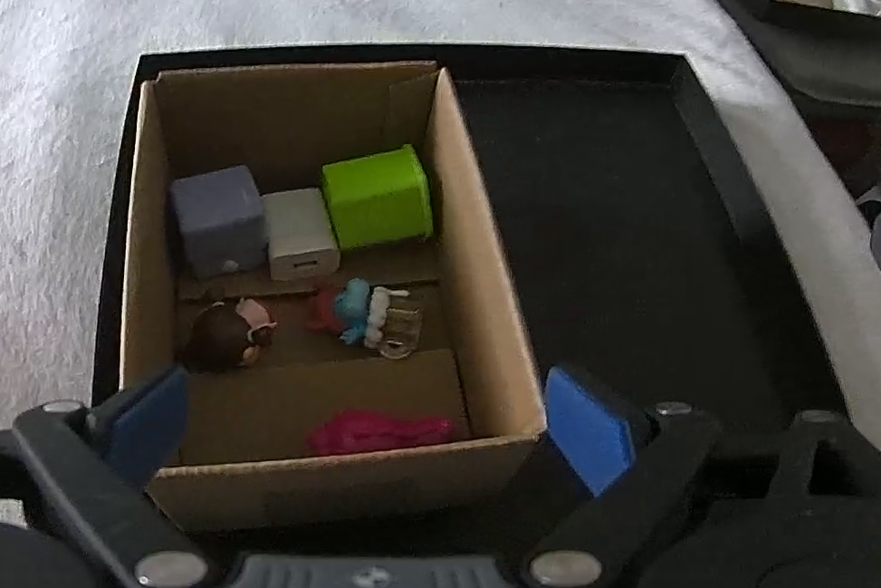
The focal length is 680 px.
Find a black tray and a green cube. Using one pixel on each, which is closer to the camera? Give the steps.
Black tray: pixel (611, 242), depth: about 37.7 cm
Green cube: pixel (378, 197), depth: about 31.7 cm
Comparison: 31.7 < 37.7
Answer: green cube
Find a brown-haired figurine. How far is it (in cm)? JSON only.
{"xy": [222, 337], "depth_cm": 29.0}
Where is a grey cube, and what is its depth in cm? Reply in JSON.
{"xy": [215, 219], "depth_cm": 30.3}
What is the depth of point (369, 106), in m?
0.331
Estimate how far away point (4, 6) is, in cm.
49.7
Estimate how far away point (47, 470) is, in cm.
7.6
